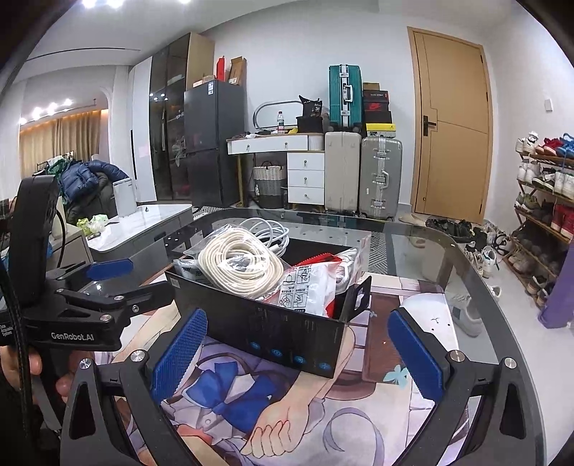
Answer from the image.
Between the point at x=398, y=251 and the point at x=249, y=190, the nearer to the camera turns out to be the point at x=398, y=251.
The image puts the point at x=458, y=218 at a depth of 2.0m.
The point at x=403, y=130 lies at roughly 1.8m from the camera.
